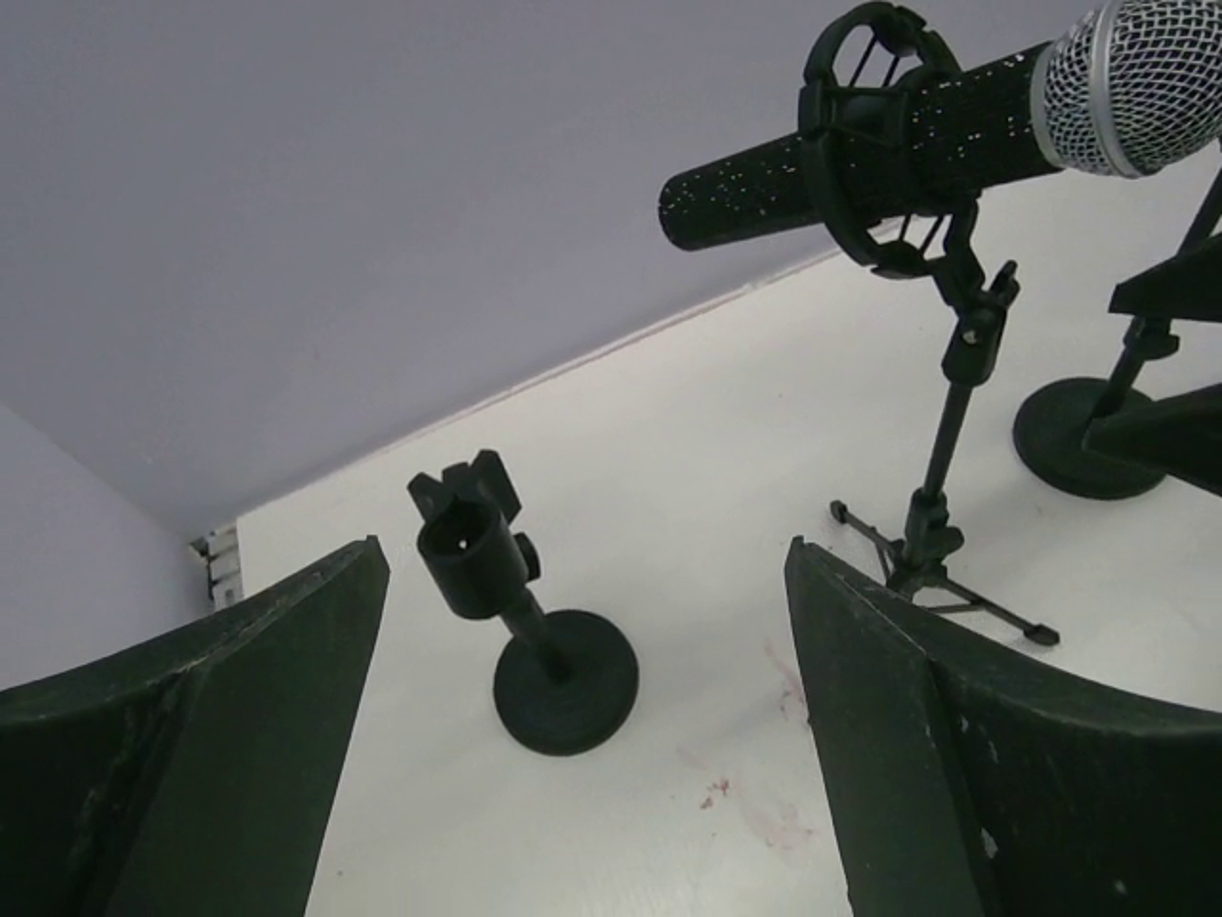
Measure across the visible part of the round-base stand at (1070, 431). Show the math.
True span ≈ 10.6 cm
Endpoints: (1044, 389), (1113, 499)
Span in pixels = sqrt((1113 - 1044)^2 + (499 - 389)^2) = 130 px
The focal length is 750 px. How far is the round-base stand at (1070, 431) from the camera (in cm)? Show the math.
Distance = focal length * true span / span in pixels = 750 * 10.6 / 130 = 61.2 cm
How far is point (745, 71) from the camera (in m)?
0.62
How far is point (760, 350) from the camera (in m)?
0.73
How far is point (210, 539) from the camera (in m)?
0.73
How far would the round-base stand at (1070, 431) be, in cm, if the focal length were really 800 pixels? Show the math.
Distance = focal length * true span / span in pixels = 800 * 10.6 / 130 = 65.2 cm
